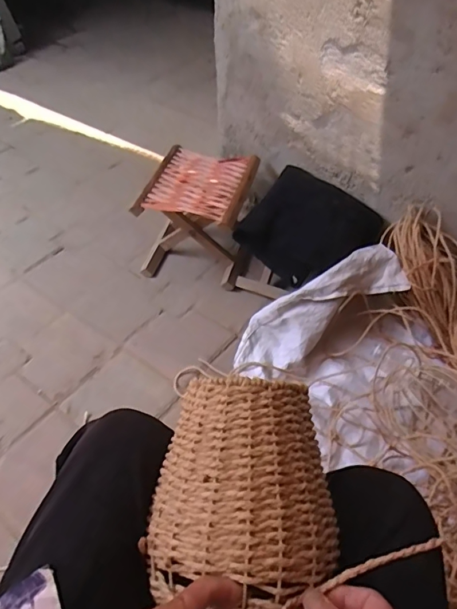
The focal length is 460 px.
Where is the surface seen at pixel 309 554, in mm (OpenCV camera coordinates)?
(64, 198, 362)

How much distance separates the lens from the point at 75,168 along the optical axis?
1689 mm

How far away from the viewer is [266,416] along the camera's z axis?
40.1 cm

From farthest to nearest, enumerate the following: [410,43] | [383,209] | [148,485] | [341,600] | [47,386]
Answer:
[383,209] > [47,386] > [410,43] > [148,485] > [341,600]

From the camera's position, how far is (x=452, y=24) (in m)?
0.87

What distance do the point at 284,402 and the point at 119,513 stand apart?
0.566 ft

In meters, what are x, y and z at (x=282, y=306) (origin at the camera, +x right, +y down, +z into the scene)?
(0.124, 0.005, 1.060)

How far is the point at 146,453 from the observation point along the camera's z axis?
1.403 feet

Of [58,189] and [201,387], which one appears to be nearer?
[201,387]

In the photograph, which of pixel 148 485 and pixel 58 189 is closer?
pixel 148 485

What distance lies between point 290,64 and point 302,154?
22.7 cm

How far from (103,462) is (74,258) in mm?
1071

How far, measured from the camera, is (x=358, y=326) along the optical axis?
1.10 m

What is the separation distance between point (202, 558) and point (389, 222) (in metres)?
1.04

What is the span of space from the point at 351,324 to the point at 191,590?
864 millimetres

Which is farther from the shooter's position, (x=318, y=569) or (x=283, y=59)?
(x=283, y=59)

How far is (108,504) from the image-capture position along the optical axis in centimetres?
39.4

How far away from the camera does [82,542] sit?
0.37 meters

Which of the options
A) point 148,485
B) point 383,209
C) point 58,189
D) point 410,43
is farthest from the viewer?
point 58,189

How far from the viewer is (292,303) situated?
105.6 centimetres

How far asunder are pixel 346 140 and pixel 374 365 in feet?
1.85

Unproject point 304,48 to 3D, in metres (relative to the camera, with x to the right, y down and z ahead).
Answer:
(0.179, -0.602, 1.079)

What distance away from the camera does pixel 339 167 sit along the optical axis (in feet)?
3.99
